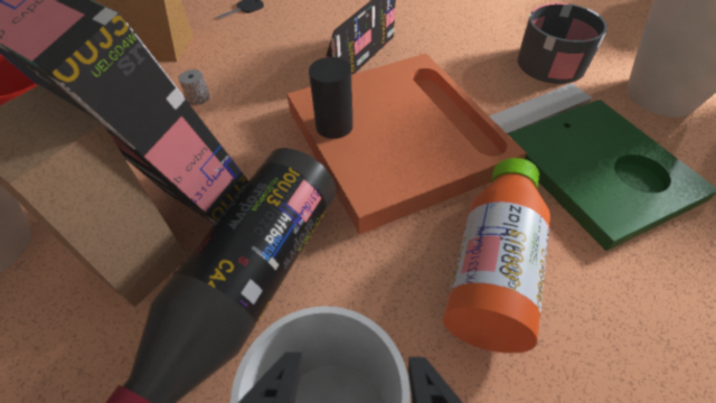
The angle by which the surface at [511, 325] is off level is 89°.
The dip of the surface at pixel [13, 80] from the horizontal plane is 86°.
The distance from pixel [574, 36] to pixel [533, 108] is 0.112 meters.
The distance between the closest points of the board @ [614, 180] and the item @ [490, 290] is 0.021 meters.
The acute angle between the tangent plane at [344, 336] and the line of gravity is 2°.
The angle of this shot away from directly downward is 38°.
